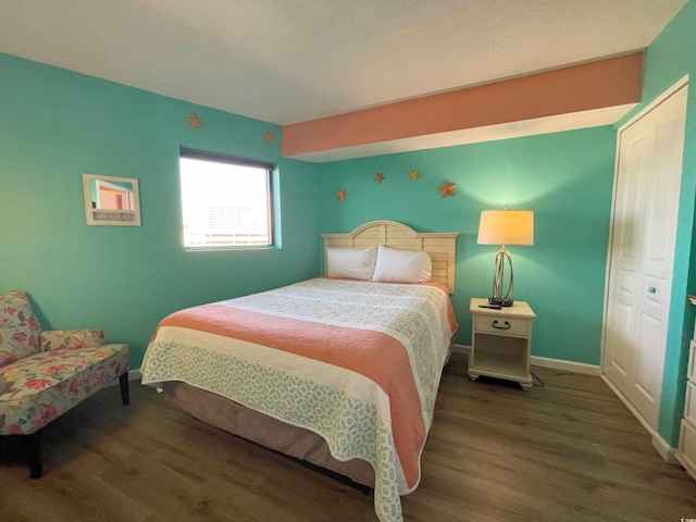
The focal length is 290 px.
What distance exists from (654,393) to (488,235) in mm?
1376

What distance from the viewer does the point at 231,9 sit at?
153cm

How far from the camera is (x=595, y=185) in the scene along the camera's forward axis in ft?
7.97

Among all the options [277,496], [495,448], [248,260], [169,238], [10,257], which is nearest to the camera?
[277,496]

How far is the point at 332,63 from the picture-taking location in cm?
204

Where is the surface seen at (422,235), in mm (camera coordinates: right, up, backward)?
(805, 276, -3111)

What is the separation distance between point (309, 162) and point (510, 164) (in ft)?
7.50

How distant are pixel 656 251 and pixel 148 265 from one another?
371 centimetres

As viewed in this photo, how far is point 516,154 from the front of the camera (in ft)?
8.83

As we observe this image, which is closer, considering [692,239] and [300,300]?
[692,239]

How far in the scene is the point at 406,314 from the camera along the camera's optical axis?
1.79 meters

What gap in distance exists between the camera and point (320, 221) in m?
3.87

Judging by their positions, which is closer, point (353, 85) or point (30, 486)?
point (30, 486)

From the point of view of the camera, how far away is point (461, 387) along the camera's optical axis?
233cm

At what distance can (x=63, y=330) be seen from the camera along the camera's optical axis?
2.12m

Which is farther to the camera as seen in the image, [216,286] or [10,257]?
[216,286]

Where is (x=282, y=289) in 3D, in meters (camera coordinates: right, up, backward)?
(-0.61, -0.27, -2.68)

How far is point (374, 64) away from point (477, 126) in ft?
3.24

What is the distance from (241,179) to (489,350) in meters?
3.16

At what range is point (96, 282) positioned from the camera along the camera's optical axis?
227 centimetres

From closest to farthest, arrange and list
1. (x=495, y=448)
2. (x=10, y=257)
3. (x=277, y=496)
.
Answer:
(x=277, y=496) < (x=495, y=448) < (x=10, y=257)

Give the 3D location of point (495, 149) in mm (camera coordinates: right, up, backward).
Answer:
(1416, 1071, -2768)

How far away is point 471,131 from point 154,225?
287 centimetres
